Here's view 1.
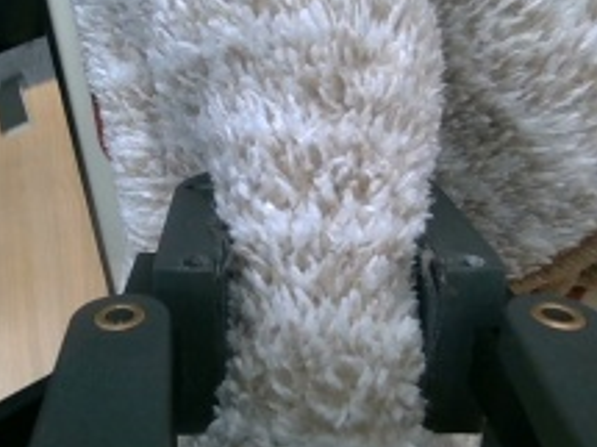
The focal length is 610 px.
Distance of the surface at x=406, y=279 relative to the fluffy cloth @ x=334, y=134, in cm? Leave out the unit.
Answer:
2.2
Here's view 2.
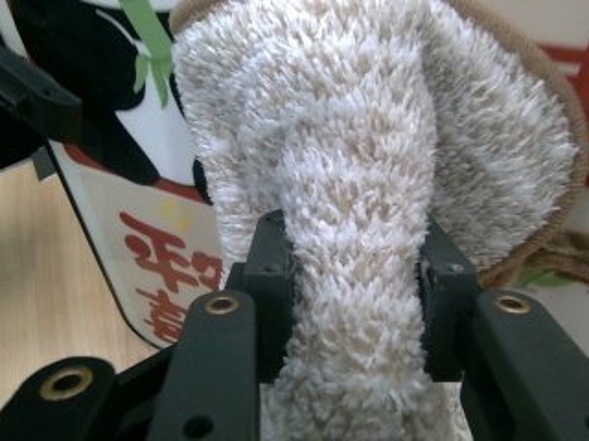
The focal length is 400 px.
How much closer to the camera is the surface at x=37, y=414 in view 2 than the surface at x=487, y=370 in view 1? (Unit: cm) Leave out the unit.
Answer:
2.6
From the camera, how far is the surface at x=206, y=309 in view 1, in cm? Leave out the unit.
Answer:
7.6
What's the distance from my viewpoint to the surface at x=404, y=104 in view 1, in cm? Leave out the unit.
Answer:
8.4
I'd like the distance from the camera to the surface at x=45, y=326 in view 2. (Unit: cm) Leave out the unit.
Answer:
32.0
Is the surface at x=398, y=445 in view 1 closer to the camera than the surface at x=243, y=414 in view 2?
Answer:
no
